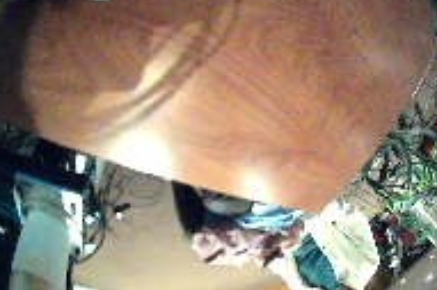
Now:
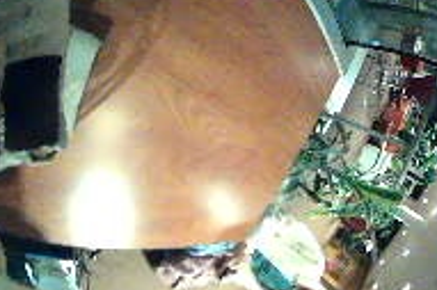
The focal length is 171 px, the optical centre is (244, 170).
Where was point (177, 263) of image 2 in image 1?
[221, 232]
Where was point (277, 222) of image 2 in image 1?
[339, 208]
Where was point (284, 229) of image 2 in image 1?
[344, 218]
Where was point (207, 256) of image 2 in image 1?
[258, 230]
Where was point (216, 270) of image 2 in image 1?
[263, 250]
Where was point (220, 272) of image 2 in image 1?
[268, 253]
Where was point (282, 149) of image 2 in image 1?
[395, 98]
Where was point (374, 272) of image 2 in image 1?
out of view
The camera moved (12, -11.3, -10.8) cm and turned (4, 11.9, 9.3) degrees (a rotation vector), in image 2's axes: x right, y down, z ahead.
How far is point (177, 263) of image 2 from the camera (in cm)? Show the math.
Match in image 1: (221, 232)
Lens distortion: too large to triangulate
Depth ≈ 57.7 cm
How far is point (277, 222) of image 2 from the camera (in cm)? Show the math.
Match in image 1: (339, 208)
Lens distortion: too large to triangulate
Depth ≈ 86.8 cm
